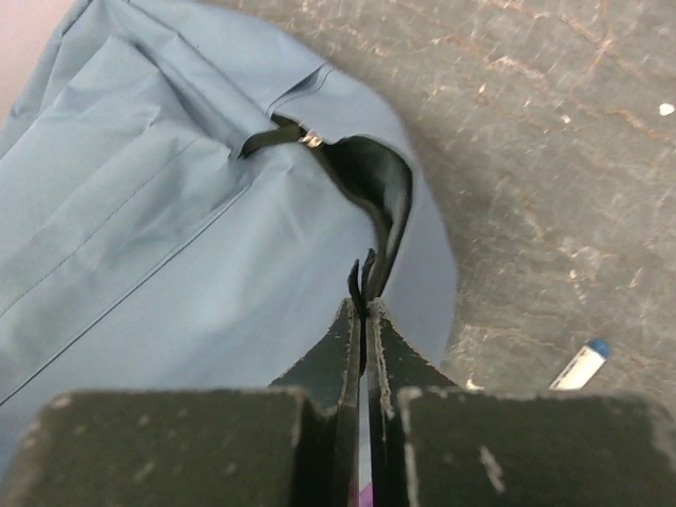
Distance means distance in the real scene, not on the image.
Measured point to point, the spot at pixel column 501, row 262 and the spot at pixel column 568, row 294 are 1.7 inches apart.
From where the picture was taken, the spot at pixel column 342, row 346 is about 3.9 inches away.
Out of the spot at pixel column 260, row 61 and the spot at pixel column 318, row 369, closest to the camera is the spot at pixel column 318, row 369.
